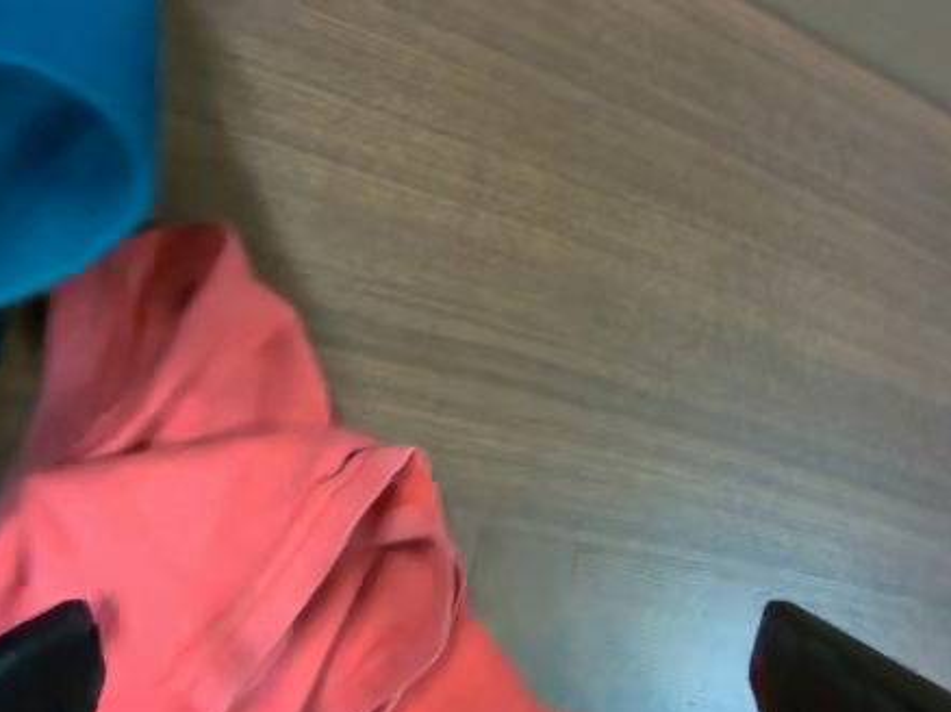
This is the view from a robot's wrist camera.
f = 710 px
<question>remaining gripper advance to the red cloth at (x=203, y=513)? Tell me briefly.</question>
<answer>0.069 metres from the fingertips.</answer>
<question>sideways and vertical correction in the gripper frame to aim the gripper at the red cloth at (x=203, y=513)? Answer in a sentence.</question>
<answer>Go 0.055 metres to the left and 0.030 metres down.</answer>
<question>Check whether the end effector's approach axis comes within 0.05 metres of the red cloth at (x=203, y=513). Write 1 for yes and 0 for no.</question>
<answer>0</answer>
